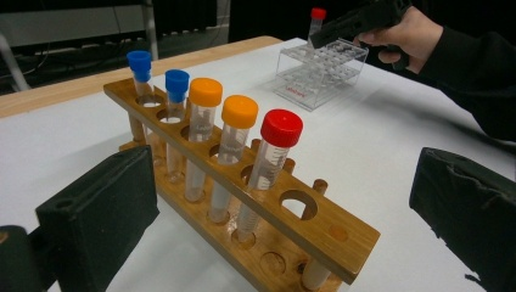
Select right or left: where is the blue cap seen at (177, 76) relative to the wooden tube rack seen at (329, 236) in the photo?
a: right b: left
b
Locate the orange-capped tube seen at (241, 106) first; is the wooden tube rack seen at (329, 236) on its left or right side in the image?
a: left b: right
b
To reach the blue cap seen at (177, 76), does the red cap seen at (281, 125) need to go left or right, judging by the image?
a: left b: right
a
In the picture, does the path from the blue cap seen at (177, 76) to the red cap seen at (281, 125) go down or up?
a: up b: down
b
